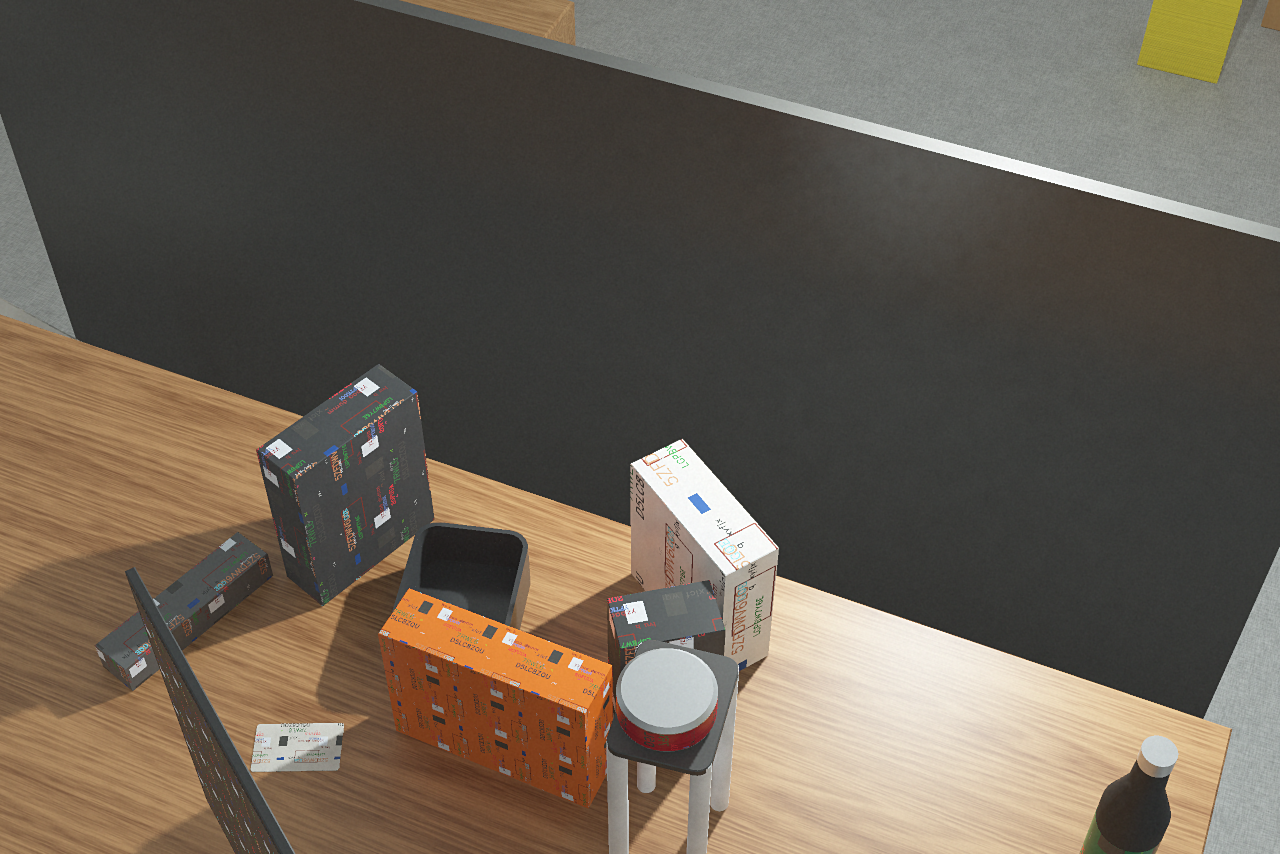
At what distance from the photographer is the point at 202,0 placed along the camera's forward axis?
201.8cm

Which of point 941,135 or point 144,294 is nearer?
point 144,294

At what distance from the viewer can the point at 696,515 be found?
1.672m

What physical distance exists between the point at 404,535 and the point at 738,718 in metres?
0.417

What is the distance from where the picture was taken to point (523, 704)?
5.154 feet

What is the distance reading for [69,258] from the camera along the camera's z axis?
2.498 metres

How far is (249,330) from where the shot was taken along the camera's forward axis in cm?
244.2

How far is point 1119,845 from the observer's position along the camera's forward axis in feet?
4.926

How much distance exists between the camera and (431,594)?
1826 millimetres

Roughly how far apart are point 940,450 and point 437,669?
2.395 ft

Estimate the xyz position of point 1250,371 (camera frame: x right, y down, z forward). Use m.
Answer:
(0.626, -0.057, 1.777)

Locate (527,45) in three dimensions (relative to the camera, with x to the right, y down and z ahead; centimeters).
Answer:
(-12.1, -41.1, 186.5)

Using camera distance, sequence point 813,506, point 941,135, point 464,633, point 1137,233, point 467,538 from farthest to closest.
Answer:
point 941,135, point 813,506, point 467,538, point 1137,233, point 464,633

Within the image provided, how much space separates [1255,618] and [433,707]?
154.3cm

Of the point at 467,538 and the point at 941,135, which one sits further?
the point at 941,135

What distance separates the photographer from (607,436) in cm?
228.1

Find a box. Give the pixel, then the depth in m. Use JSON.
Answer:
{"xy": [703, 545], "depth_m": 1.647}

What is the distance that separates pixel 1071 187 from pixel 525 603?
69.8 cm
